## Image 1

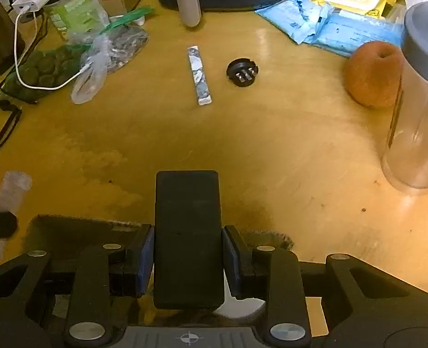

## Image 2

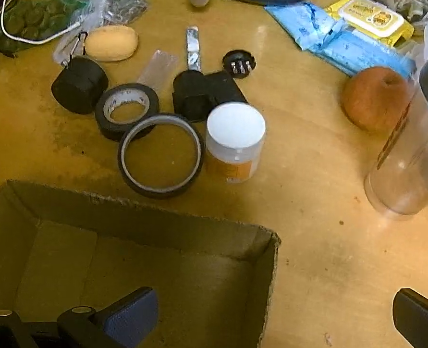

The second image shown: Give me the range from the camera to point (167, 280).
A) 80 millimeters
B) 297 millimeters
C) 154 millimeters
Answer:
B
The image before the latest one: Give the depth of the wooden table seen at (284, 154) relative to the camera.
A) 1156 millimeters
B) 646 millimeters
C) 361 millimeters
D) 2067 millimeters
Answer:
C
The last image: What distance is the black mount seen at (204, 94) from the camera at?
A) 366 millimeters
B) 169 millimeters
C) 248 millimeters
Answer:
A
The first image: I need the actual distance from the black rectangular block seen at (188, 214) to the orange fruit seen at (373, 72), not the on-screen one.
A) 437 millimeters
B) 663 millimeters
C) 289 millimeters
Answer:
C
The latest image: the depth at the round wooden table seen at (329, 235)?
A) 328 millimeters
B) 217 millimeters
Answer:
A
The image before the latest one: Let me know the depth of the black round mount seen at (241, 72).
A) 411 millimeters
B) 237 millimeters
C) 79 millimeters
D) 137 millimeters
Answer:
A
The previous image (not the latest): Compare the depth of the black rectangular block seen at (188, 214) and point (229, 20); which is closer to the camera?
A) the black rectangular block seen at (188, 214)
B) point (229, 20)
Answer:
A
